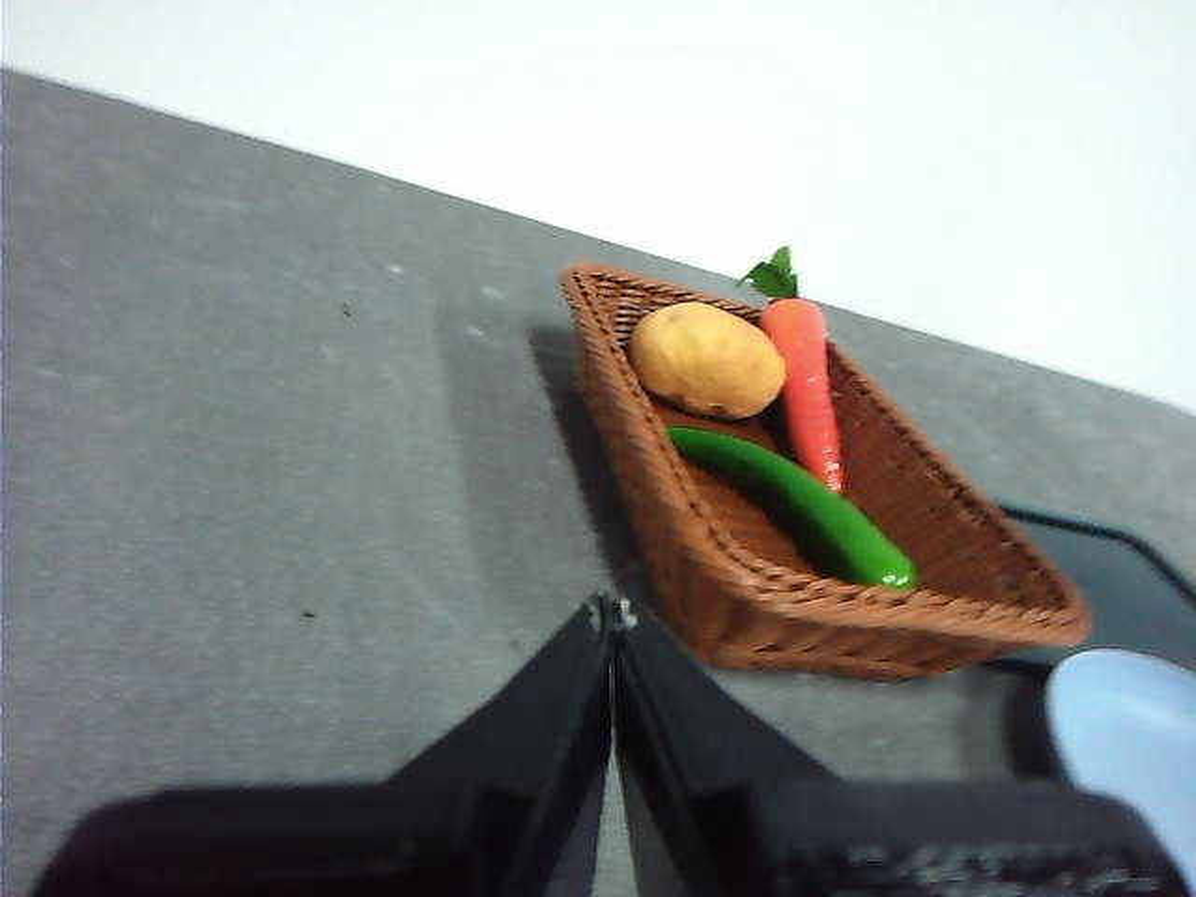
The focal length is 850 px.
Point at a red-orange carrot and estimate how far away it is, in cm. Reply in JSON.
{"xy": [808, 384], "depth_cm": 49.8}
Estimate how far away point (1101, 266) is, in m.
0.915
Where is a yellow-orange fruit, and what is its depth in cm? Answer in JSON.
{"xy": [707, 361], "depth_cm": 47.2}
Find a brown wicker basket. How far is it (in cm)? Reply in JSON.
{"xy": [748, 580], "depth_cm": 28.6}
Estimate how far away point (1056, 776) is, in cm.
35.9
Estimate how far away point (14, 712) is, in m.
0.223
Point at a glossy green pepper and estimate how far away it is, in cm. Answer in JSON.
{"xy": [795, 507], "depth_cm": 40.9}
